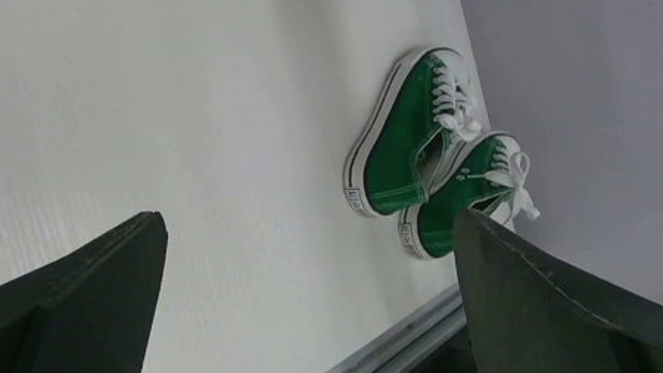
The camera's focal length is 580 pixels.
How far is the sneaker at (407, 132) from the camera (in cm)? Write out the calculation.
True span ≈ 8.9 cm
Opposite edges: (371, 114), (449, 153)
Span in the image = sqrt((449 - 371)^2 + (153 - 114)^2) = 87 px
Distance from the camera = focal length * true span / span in the image = 580 * 8.9 / 87 = 59.3 cm
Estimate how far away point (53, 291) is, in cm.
9.1
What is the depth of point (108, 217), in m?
0.37
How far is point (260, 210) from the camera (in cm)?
46.8
